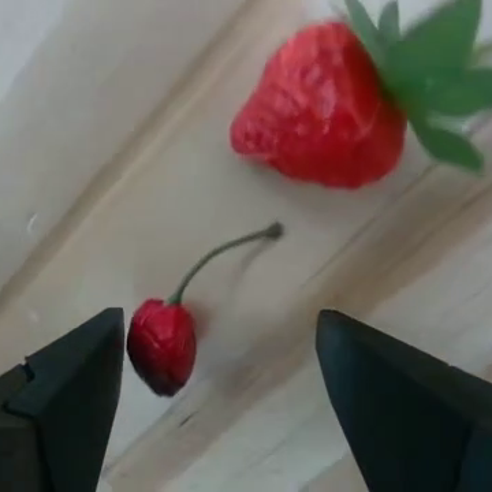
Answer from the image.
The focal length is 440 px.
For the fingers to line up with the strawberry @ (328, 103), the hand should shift 0.6 in right.
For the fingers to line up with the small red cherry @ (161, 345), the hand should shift 0.6 in left.
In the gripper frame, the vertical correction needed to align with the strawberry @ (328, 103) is 2.1 in up.
